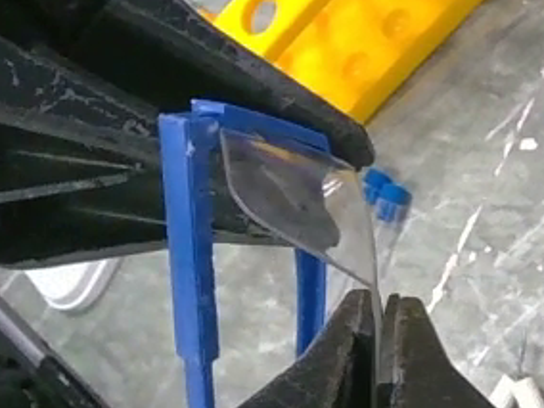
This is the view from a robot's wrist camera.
The spot at pixel x=16, y=66 or the spot at pixel x=518, y=204, which one's closer? the spot at pixel x=16, y=66
The spot at pixel x=466, y=228 or the spot at pixel x=175, y=104, which one's closer? the spot at pixel x=175, y=104
The spot at pixel x=341, y=136 or the spot at pixel x=464, y=92, which one's closer? the spot at pixel x=341, y=136
Now find how far the spot at pixel x=466, y=228 is from the spot at pixel x=175, y=104. 26.2 cm
Find the distance between the spot at pixel x=163, y=232 and the camera. 17.8 cm
How far from the spot at pixel x=16, y=66 is the spot at pixel x=163, y=232? 4.8 cm
